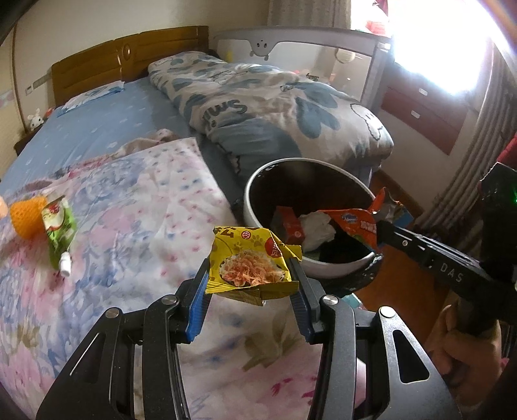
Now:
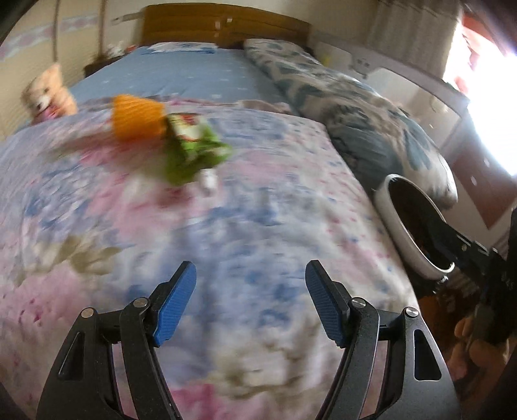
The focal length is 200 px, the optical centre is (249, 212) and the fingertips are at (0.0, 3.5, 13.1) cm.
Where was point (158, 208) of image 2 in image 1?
[50, 291]
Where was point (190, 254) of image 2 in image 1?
[68, 322]
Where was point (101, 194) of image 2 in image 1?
[25, 290]
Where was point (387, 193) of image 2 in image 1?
[248, 193]
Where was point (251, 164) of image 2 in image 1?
[103, 227]
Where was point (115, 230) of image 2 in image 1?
[35, 314]
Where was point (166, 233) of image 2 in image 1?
[56, 310]
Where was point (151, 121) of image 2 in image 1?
[36, 218]
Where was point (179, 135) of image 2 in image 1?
[48, 228]
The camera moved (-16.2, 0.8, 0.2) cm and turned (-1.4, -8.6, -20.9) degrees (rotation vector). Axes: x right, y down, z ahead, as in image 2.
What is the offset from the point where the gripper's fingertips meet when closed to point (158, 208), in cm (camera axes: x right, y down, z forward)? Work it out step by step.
Same point in image 1: (50, 291)
Lens distortion: too large to triangulate
Depth by eye ≈ 17.6 cm
Right of the camera ≈ -8.5 cm
Down from the camera ≈ -0.3 cm
From the fingertips = (right, down, depth) − fingertips = (-8.5, -0.3, 17.6) − (0.0, 3.5, 13.1) = (-8.5, -3.8, 4.5) cm
Would the fingertips close on that exact spot? no
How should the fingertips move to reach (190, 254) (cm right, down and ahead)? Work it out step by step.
Same point in image 1: (68, 322)
Lens distortion: too large to triangulate
Depth by eye ≈ 15.5 cm
Right of the camera ≈ -4.8 cm
Down from the camera ≈ 3.4 cm
From the fingertips = (right, down, depth) − fingertips = (-4.8, 3.4, 15.5) − (0.0, 3.5, 13.1) = (-4.8, -0.1, 2.4) cm
Would the fingertips close on that exact spot? no
